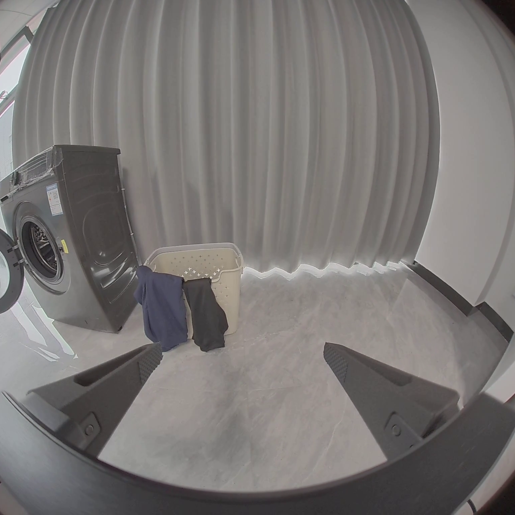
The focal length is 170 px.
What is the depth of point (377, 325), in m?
0.737
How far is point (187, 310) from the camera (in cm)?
62.2
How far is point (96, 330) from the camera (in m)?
0.699
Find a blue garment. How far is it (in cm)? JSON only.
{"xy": [158, 292], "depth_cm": 54.0}
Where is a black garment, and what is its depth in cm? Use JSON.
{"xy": [208, 315], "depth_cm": 58.9}
